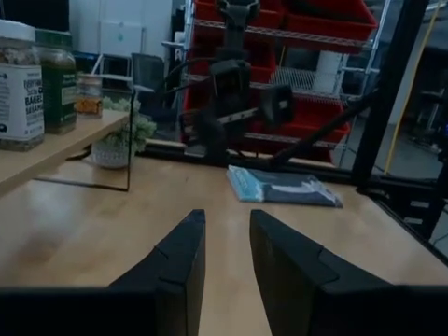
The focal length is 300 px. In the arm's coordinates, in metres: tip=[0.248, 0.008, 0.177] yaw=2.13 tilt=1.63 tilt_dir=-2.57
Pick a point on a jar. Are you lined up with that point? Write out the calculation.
Jar: pixel (5, 65)
Going straight down, the gripper lands: below the picture
Gap right in the picture ~ -0.175 m
Gap up in the picture ~ 0.153 m
Picture right, in the arm's axes = (cos(yaw), sin(yaw)) = (cos(2.13), sin(2.13)) = (-0.531, 0.848)
Picture up, in the arm's axes = (-sin(yaw), cos(yaw)) = (-0.848, -0.531)
Move = gap right * picture right + gap up * picture up = -0.175 * (-0.531, 0.848) + 0.153 * (-0.848, -0.531) = (-0.037, -0.230) m
Target = tip + move = (0.248, 0.008) + (-0.037, -0.230) = (0.211, -0.222) m
Distance to move = sqrt((-0.037)**2 + (-0.230)**2) = 0.233 m
Lined up (within 0.02 m)? 0.233 >= 0.02, so no
